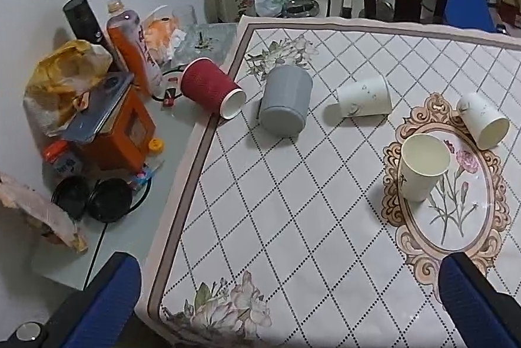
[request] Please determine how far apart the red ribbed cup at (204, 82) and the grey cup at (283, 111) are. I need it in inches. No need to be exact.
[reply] 7 inches
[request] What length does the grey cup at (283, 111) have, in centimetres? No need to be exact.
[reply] 12 centimetres
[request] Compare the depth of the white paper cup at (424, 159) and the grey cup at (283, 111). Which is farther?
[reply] the grey cup
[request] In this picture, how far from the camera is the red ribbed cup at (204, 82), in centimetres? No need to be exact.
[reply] 63 centimetres
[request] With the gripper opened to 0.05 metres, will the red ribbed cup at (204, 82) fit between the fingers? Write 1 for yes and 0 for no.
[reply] 0
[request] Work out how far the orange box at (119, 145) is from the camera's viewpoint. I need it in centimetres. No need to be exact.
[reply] 54 centimetres
